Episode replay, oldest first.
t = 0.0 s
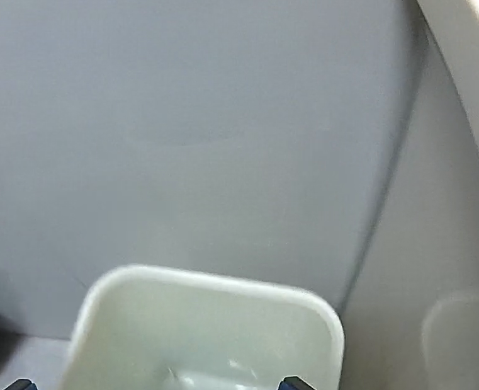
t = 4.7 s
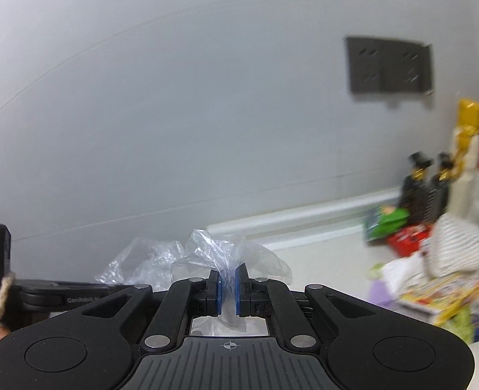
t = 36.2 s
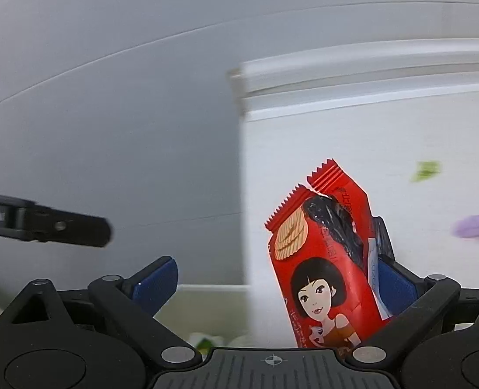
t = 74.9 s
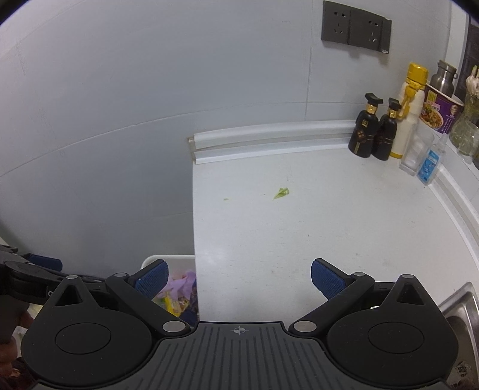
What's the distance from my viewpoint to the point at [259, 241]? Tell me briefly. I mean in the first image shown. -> Around 445 mm.
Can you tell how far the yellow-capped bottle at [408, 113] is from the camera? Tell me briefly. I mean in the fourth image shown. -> Its depth is about 363 mm.
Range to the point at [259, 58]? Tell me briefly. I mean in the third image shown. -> Its depth is about 316 mm.
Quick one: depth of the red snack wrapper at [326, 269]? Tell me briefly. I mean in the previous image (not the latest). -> About 104 mm.
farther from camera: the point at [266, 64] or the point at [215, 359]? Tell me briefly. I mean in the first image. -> That's the point at [215, 359].
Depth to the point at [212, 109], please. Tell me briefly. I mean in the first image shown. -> I'd estimate 314 mm.
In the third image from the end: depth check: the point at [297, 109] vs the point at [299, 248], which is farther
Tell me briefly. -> The point at [299, 248], by depth.
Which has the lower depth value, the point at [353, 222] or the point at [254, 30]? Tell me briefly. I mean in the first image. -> It looks like the point at [254, 30] is nearer.
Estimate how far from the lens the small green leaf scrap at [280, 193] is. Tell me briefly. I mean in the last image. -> It's 386 mm away.
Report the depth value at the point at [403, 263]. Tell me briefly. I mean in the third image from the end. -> Somewhere near 315 mm.
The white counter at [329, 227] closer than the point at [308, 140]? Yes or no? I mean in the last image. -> yes
